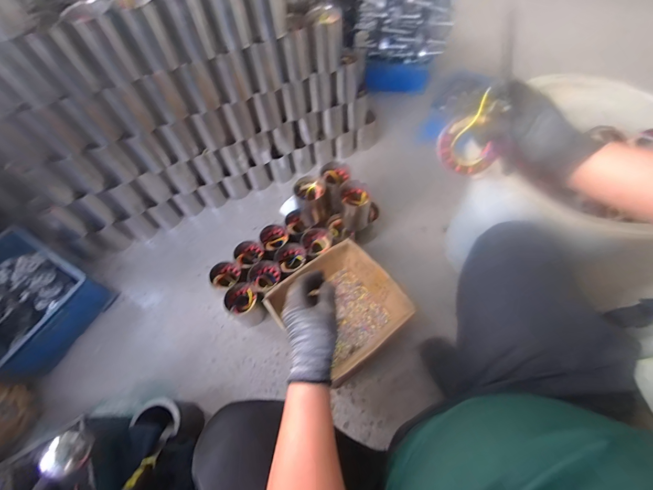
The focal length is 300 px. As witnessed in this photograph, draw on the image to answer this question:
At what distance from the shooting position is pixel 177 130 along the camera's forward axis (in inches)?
33.67

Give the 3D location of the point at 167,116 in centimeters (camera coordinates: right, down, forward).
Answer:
(-42.7, -34.3, 81.3)

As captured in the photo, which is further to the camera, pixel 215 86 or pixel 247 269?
pixel 247 269

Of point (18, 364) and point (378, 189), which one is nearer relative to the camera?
point (18, 364)

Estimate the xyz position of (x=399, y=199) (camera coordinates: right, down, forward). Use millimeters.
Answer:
(311, -192, 1287)

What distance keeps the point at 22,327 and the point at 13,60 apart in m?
0.686

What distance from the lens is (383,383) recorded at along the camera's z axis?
0.854 meters

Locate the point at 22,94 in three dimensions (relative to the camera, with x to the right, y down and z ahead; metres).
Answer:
(-0.648, -0.320, 0.646)

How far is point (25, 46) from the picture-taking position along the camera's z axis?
588 mm

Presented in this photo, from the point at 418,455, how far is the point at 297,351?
0.193 metres

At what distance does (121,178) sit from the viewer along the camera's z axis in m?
0.889

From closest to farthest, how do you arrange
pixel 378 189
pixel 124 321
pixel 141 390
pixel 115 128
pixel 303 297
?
pixel 303 297 < pixel 115 128 < pixel 141 390 < pixel 124 321 < pixel 378 189

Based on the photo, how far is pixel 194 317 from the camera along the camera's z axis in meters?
0.975

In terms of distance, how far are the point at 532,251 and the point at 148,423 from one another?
2.848 feet

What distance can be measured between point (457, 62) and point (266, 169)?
1.070 metres

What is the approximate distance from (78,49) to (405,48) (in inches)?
43.81

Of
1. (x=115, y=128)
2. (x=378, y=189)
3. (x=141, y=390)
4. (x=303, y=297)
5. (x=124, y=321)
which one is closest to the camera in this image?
(x=303, y=297)

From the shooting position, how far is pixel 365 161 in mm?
1228

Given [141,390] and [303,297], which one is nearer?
[303,297]

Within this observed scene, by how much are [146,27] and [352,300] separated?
833 mm

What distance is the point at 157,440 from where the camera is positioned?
66.7 cm

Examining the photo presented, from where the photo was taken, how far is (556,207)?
525 millimetres

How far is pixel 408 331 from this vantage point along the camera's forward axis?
922 millimetres
